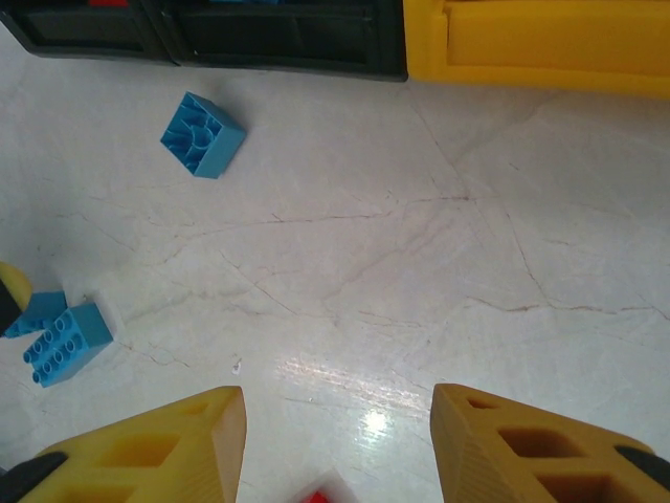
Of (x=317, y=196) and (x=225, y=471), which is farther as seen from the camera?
(x=317, y=196)

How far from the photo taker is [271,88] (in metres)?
0.219

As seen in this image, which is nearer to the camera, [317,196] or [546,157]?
[546,157]

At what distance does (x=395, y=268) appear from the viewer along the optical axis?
0.199m

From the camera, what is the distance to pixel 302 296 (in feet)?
0.727

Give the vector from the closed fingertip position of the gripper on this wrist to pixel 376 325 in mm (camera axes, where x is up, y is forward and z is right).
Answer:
(-1, 113, 22)

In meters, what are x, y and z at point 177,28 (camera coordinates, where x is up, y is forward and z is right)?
(0.103, 0.187, -0.070)

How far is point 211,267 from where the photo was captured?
0.245m

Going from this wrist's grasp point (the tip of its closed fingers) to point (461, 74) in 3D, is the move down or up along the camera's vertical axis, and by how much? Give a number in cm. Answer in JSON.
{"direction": "up", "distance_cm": 10.0}

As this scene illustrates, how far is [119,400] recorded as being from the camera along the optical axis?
0.947 ft

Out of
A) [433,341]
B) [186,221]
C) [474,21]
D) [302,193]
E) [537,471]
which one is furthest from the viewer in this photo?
[186,221]

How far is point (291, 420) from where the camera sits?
0.231 meters

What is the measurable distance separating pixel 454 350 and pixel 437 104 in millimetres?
113

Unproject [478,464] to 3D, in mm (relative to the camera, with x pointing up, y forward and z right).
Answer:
(-34, 66, 24)

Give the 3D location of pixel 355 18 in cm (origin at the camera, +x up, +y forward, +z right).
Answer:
(8.7, 15.2, 0.9)

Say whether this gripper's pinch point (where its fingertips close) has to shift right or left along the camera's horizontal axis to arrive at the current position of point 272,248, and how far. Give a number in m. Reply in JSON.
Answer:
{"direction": "left", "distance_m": 0.033}

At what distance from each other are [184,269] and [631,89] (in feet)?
0.762

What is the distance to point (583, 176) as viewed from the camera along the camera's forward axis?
0.164m

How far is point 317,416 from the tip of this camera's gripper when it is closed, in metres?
0.142

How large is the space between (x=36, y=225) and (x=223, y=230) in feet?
0.587

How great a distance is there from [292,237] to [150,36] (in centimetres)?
12.0

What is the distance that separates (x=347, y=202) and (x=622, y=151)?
0.117 m

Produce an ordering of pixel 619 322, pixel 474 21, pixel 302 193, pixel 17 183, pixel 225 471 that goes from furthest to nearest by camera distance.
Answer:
pixel 17 183 > pixel 302 193 > pixel 619 322 > pixel 474 21 > pixel 225 471

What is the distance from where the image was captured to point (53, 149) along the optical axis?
29.7 centimetres

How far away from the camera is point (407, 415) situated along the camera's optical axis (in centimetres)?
20.2

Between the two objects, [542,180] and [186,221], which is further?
[186,221]
